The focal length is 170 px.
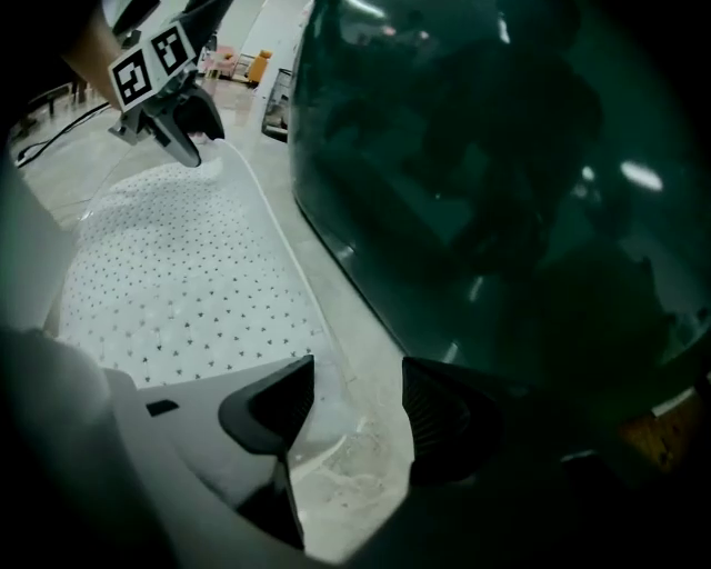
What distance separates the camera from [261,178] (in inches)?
13.61

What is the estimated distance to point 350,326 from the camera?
0.254 meters

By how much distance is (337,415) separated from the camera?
171 mm

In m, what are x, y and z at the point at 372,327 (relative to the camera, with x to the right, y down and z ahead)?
(0.026, 0.081, 0.272)

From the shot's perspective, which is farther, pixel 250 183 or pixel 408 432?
pixel 250 183

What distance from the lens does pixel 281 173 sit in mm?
397

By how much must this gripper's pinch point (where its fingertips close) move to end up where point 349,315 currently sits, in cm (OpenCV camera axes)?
(-0.5, 0.5, 15.8)

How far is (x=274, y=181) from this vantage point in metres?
0.362

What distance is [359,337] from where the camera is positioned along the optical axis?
0.822ft

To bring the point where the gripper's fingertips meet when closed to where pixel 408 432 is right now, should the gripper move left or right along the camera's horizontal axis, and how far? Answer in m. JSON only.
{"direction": "right", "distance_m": 0.081}

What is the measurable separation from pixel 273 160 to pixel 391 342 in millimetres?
586

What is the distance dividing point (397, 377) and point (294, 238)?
0.295 m

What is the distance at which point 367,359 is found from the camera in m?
0.235

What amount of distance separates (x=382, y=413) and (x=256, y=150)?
0.734 m

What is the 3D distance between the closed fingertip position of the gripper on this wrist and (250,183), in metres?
0.408

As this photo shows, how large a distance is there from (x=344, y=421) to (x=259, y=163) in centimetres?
59.5

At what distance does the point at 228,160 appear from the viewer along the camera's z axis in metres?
0.321

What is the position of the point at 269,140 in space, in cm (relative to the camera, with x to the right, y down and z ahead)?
(-34.6, -54.7, 51.2)

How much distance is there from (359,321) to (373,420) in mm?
146

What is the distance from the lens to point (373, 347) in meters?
0.252

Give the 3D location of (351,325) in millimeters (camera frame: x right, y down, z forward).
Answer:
(-8, 72, 256)

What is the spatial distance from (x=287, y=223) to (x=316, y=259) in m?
0.096
